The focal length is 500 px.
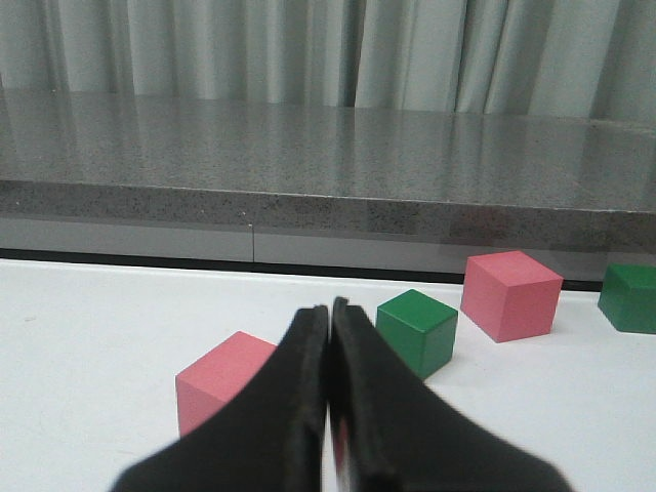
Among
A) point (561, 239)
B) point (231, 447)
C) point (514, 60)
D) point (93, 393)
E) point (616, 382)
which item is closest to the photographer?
point (231, 447)

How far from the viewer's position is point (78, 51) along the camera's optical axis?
110.1 cm

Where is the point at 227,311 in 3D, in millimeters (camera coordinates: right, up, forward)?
(-100, -86, 495)

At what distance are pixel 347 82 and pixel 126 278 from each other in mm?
760

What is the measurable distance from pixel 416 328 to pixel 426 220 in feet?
0.553

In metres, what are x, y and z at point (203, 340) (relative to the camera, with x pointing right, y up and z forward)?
(-0.112, -0.105, 0.449)

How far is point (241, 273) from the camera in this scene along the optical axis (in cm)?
57.0

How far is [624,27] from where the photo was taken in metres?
1.091

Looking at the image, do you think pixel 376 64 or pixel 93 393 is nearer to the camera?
pixel 93 393

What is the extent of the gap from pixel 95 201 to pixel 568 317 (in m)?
0.504

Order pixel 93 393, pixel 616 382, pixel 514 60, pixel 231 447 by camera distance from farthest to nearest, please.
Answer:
pixel 514 60, pixel 616 382, pixel 93 393, pixel 231 447

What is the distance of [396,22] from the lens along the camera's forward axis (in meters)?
1.094

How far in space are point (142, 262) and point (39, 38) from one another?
2.711ft

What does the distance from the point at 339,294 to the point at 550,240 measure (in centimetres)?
23.1

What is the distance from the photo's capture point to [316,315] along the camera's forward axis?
4.64 inches

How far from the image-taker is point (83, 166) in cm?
59.1

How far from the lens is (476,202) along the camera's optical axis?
527 mm

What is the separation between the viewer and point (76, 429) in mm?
348

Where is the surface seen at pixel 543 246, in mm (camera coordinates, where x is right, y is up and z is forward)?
(229, -25, 539)

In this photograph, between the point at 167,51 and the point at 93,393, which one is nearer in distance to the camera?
the point at 93,393

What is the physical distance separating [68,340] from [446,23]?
937 mm

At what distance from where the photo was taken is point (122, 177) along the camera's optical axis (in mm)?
555

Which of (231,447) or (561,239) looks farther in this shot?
(561,239)
